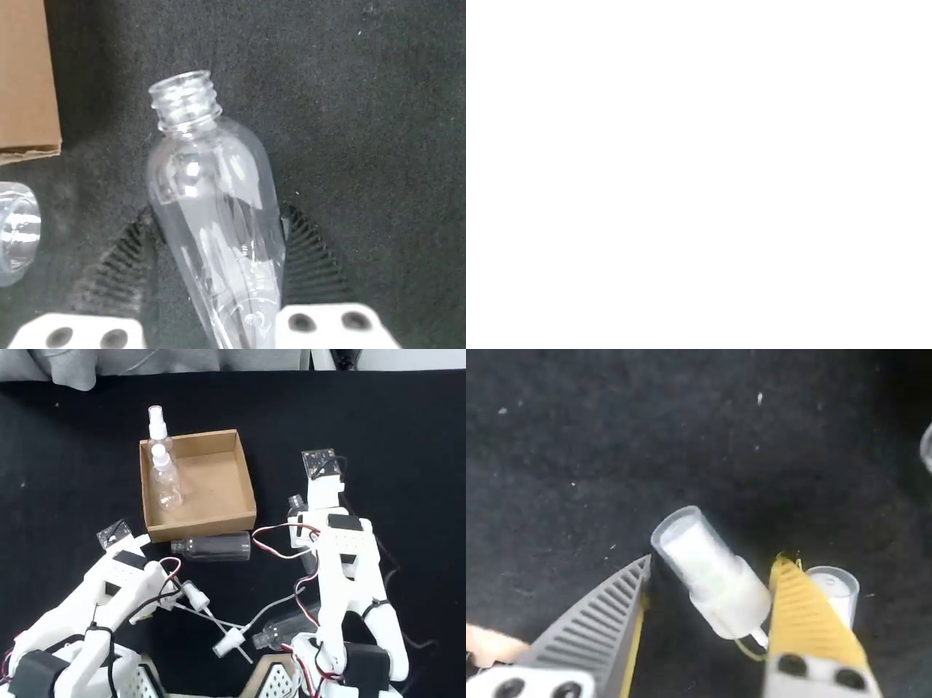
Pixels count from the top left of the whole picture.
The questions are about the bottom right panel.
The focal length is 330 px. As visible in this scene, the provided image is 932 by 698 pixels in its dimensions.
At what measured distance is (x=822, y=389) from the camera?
0.09 metres

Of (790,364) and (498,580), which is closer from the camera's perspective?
(790,364)

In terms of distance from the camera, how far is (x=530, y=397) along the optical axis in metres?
0.10

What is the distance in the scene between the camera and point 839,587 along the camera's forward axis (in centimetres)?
12.4

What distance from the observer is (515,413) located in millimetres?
101

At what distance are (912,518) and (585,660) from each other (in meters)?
0.11

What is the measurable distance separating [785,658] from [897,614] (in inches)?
2.86

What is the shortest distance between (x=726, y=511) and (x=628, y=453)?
3.8 cm

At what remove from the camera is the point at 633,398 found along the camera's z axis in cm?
9.7

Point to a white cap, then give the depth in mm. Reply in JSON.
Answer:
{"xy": [833, 593], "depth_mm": 124}

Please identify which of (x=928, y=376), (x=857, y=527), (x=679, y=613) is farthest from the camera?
(x=679, y=613)

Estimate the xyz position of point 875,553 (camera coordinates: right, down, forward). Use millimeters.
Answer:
(65, 11, 117)

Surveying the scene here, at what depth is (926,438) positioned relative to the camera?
9.7 centimetres

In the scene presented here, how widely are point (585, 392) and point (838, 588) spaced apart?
0.11 m

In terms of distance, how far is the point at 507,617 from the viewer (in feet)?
0.46

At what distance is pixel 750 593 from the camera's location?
0.12 meters

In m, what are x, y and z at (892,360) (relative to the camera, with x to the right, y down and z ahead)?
(0.054, -0.043, 0.088)

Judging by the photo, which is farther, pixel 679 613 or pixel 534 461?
pixel 679 613
